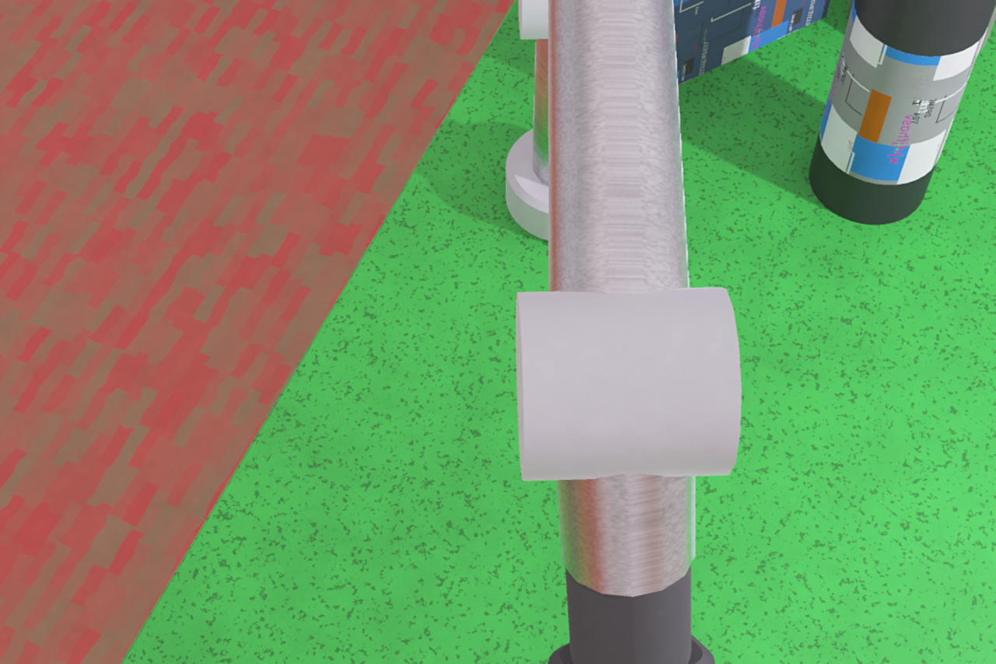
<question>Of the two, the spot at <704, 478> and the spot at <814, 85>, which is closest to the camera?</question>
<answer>The spot at <704, 478>.</answer>
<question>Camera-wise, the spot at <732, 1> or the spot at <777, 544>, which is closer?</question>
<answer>The spot at <777, 544>.</answer>
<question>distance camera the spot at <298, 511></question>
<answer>32.5in.</answer>
